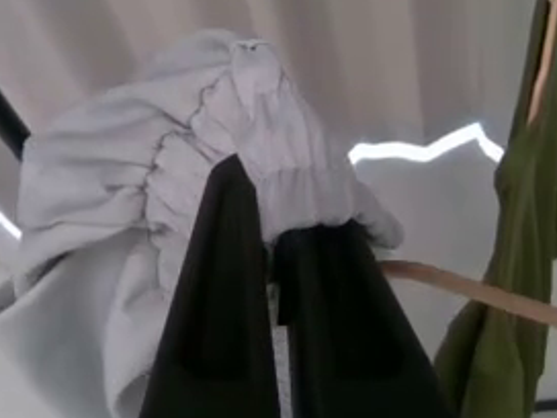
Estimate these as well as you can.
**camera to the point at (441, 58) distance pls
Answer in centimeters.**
Roughly 138.4 cm.

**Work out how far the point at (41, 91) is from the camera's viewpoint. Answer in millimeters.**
That's 1304 mm.

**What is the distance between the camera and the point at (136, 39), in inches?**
Approximately 50.2 in.

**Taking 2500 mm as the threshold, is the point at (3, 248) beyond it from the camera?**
No

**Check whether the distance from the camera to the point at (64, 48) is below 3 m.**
Yes

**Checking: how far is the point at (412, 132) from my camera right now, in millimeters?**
It's roughly 1556 mm from the lens.

